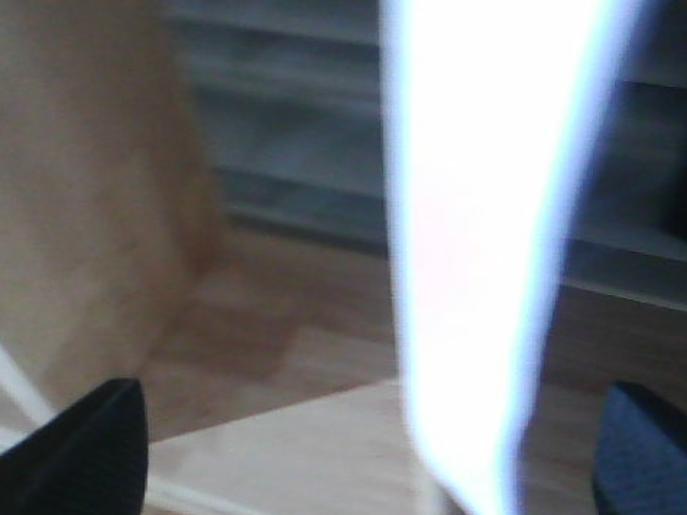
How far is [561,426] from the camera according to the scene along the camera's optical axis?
618mm

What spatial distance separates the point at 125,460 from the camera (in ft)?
0.35

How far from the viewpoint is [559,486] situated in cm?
58.7

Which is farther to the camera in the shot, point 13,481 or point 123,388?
point 123,388

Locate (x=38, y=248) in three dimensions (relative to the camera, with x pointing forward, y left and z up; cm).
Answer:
(54.1, 22.3, 0.7)

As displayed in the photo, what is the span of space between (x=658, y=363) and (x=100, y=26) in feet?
1.83

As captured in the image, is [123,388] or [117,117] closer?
[123,388]

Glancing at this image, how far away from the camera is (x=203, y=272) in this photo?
791mm

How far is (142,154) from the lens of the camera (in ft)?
2.10

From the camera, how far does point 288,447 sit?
64.1 centimetres

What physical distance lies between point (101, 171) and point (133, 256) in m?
0.10

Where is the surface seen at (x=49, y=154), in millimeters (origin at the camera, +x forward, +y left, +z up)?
(534, 212, 75)

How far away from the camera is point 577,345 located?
0.67 metres

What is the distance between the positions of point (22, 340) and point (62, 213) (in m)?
0.10

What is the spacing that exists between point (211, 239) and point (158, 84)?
0.20m

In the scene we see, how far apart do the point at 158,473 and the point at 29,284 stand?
206mm

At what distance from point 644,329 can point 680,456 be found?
63.8cm

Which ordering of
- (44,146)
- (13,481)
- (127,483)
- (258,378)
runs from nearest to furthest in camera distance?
(13,481) → (127,483) → (44,146) → (258,378)

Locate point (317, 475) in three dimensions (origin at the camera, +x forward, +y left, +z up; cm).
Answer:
(61.8, 2.2, -18.7)

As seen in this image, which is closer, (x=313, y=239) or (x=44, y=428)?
(x=44, y=428)

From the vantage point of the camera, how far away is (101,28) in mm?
560

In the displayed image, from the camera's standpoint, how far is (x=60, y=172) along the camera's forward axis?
548 mm

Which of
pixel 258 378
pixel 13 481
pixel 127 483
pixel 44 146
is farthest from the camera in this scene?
pixel 258 378
